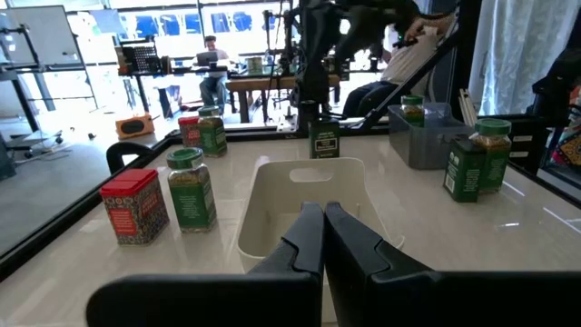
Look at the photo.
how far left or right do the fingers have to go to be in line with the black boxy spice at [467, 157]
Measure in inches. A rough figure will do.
right: 9 inches

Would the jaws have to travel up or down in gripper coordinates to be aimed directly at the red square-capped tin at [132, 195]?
down

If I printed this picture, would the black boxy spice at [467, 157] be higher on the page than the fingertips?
yes

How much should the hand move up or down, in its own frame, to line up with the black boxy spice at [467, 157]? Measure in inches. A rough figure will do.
down: 3 inches

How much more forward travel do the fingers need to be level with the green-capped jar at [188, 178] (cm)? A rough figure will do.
25 centimetres

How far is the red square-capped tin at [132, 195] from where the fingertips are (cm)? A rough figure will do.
33 centimetres

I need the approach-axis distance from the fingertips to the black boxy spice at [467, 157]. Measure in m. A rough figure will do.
0.31 metres

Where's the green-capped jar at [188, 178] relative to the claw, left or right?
left

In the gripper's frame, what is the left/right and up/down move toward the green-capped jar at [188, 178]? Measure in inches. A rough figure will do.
left: 6 inches; down: 3 inches

